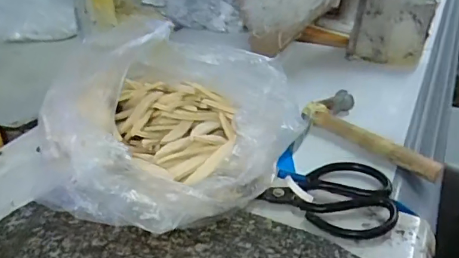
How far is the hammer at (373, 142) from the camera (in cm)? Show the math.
Edges: (305, 107), (440, 177)
Physical size parallel to the image plane: about 18.8 cm
Size in pixels = sqrt((440 - 305)^2 + (177 - 107)^2) = 152 px
Focal length: about 450 px
Distance from the camera = focal length * physical size / size in pixels = 450 * 18.8 / 152 = 55.7 cm
